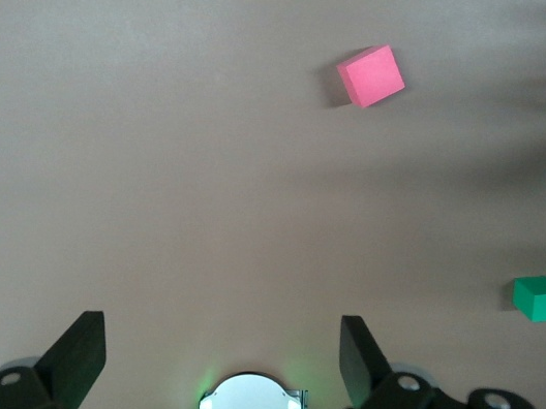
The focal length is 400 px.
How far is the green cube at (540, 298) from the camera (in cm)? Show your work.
Physical span ≈ 7.0 cm
Edges: (540, 276), (540, 320)
Span in the image = 320 - 276 = 44 px
Depth = focal length * physical span / span in the image = 400 * 7.0 / 44 = 63.6 cm
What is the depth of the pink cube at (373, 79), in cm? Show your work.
Physical span ≈ 6.3 cm
Edges: (360, 54), (383, 98)
Span in the image = sqrt((383 - 360)^2 + (98 - 54)^2) = 50 px
Depth = focal length * physical span / span in the image = 400 * 6.3 / 50 = 50.4 cm
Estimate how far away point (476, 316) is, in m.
0.682
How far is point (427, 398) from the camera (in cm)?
9.9
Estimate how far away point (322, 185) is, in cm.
61.7
